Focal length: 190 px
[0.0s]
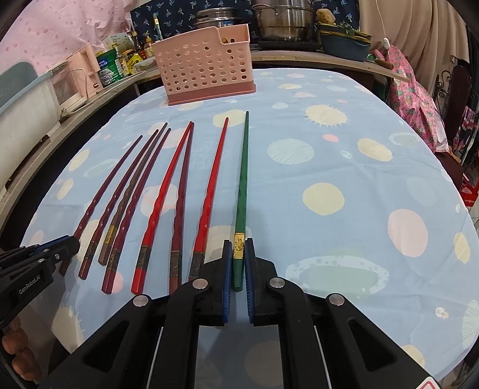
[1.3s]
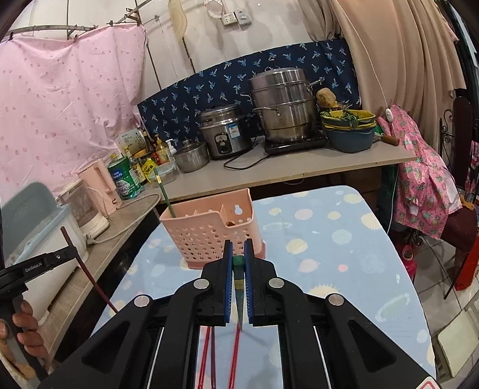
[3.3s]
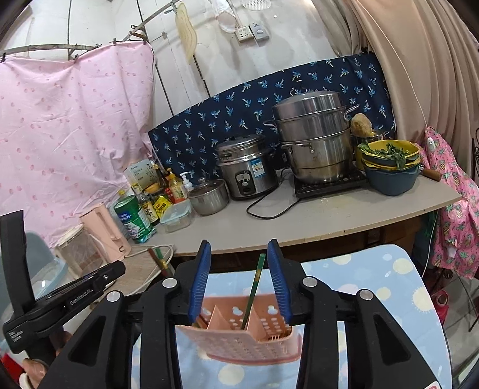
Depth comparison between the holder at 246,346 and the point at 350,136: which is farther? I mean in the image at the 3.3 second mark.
the point at 350,136

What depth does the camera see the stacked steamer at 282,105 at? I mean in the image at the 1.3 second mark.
about 27.3 inches

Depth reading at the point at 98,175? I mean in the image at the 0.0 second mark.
about 8.9 inches

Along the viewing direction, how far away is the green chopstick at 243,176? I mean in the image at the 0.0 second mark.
about 6.8 inches

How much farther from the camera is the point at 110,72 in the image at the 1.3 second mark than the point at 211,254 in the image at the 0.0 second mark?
26.5 inches

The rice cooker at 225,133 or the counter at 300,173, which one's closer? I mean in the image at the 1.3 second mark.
the counter

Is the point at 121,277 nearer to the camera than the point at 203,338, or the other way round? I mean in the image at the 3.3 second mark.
the point at 203,338

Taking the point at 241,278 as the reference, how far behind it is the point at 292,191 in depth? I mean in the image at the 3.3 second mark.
about 12.3 inches

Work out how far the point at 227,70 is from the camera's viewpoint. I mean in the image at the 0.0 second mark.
about 11.8 inches

